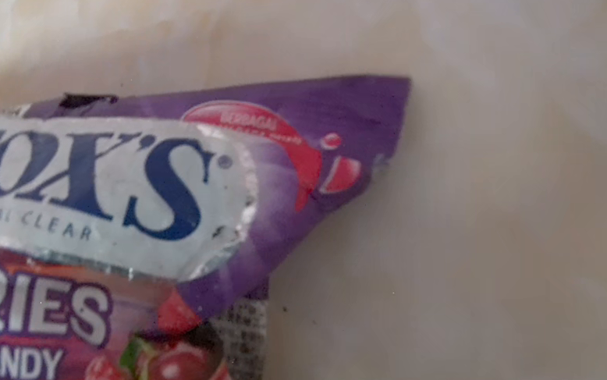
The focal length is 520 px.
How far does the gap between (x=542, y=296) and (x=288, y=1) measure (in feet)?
0.24

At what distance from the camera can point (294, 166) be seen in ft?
0.30

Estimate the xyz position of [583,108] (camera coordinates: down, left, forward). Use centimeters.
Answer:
(-1.3, -4.4, 10.0)

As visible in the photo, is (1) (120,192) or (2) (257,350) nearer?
(1) (120,192)

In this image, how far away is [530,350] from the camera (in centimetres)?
10.1

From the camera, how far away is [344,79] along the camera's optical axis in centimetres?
10.6

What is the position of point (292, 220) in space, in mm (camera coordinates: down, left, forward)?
(5, 3, 91)

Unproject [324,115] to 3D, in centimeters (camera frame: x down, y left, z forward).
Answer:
(-1.3, -0.3, 9.6)

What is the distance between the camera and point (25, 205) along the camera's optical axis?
0.09 m

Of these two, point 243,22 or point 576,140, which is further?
point 243,22

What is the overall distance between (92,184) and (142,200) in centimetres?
1.0

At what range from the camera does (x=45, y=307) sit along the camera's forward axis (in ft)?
0.28

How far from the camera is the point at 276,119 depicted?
0.10m

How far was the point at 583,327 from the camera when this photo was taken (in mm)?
99

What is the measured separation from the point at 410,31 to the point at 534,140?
1.13 inches

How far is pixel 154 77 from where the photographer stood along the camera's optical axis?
0.13m

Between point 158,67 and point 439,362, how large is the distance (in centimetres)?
8.8

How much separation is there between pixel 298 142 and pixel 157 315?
0.04 meters

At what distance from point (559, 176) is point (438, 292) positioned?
0.03 m

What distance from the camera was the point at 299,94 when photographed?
0.326 feet
